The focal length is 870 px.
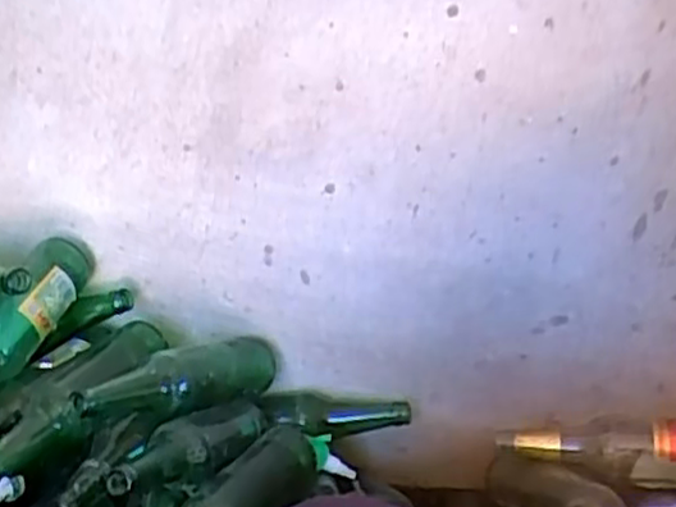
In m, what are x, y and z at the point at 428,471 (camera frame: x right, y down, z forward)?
(0.105, 0.254, 1.008)

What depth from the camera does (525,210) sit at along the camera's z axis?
85.1 centimetres

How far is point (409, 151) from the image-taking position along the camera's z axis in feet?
2.80

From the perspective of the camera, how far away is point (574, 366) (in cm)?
91.8

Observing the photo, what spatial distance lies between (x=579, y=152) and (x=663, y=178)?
0.257ft

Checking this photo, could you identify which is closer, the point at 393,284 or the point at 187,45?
the point at 187,45

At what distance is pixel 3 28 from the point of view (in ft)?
2.71

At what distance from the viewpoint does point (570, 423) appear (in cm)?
96.4

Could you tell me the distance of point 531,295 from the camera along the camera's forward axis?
0.89 m

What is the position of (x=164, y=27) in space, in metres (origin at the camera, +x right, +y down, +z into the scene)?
(-0.160, -0.207, 0.804)

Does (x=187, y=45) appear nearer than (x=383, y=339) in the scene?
Yes

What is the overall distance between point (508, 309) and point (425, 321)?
0.08 meters

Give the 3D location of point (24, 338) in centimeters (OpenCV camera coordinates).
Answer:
(-32.3, 8.7, 86.4)

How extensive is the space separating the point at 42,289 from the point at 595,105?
55.5cm

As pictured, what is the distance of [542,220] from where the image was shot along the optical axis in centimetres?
85.3

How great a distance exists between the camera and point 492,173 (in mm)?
841

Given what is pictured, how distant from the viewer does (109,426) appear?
2.716 ft

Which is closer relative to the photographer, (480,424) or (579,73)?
(579,73)

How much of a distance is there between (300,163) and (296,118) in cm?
4.4

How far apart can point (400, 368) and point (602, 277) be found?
22.4cm

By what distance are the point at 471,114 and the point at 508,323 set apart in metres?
0.22
